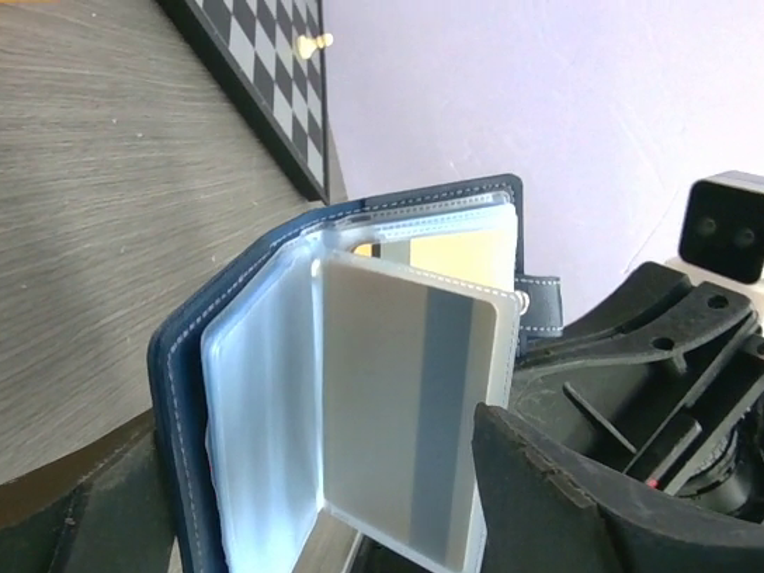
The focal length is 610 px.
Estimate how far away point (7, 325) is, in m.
0.239
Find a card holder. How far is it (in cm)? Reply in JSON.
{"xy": [360, 344], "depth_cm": 16.7}
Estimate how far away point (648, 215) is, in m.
0.702
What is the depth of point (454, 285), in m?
0.148
